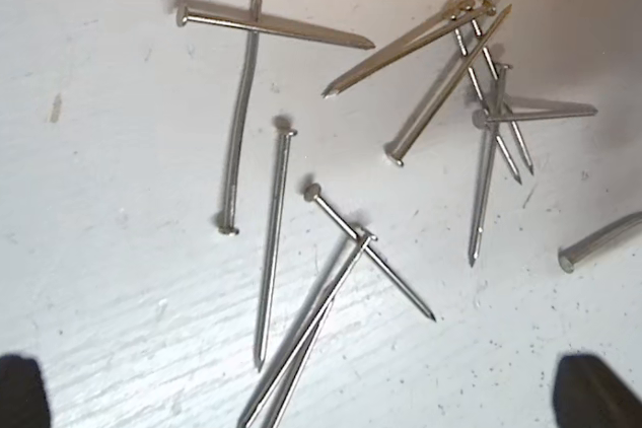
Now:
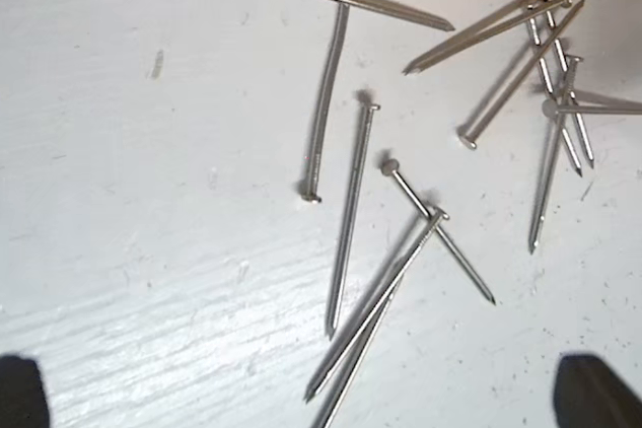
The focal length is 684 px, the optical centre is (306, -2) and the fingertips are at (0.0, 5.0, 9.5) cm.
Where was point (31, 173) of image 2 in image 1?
out of view
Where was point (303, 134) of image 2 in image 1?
[217, 166]
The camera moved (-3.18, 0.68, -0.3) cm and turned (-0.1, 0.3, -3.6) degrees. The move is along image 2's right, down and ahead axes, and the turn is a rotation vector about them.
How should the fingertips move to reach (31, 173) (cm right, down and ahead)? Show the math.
In image 1: out of view, so can't triangulate
Depth by eye ≈ 18.6 cm
Right of the camera ≈ -7.5 cm
Down from the camera ≈ 4.5 cm
From the fingertips = (right, down, depth) - fingertips = (-7.5, 4.5, 18.6) - (0.0, 5.0, 9.5) = (-7.5, -0.5, 9.1) cm
If I closed now, would that point be between the fingertips? no
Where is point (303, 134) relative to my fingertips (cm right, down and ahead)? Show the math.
In image 1: (217, 166)
Lens distortion: small
Without the rotation = (217, 166) rotated by (0.1, -0.3, 3.6) degrees = (203, 159)
Parallax in x = 203 - 303 = -100 px
Pixels from centre = 203 - 306 = -103 px
Depth = (focal length × move right - pixels from centre × move ahead) / parallax = (684 × (-3.18) - (-103) × (-0.3)) / (-100) = (-2175.12 - 30.9) / (-100) = -2206.02 / (-100) = 22.1 cm
Right of the camera ≈ -0.1 cm
Down from the camera ≈ 4.1 cm
From the fingertips = (right, down, depth) - fingertips = (-0.1, 4.1, 22.1) - (0.0, 5.0, 9.5) = (-0.1, -0.9, 12.6) cm
If I closed now, would that point be between the fingertips? no
